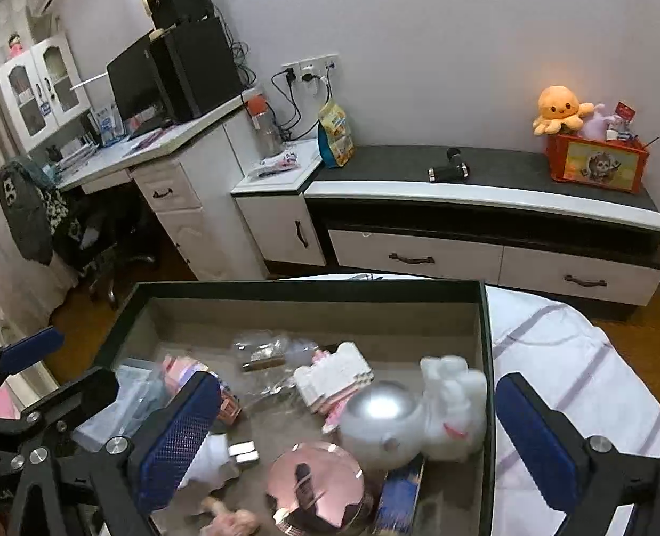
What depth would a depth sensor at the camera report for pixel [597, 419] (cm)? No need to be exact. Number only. 13
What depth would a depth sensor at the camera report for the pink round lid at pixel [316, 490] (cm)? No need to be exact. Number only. 12
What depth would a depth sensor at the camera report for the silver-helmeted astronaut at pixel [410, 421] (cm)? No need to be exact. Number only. 13
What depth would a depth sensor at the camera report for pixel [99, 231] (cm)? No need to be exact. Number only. 144
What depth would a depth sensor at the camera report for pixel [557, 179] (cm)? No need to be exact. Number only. 81
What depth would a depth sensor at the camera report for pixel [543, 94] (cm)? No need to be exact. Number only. 74
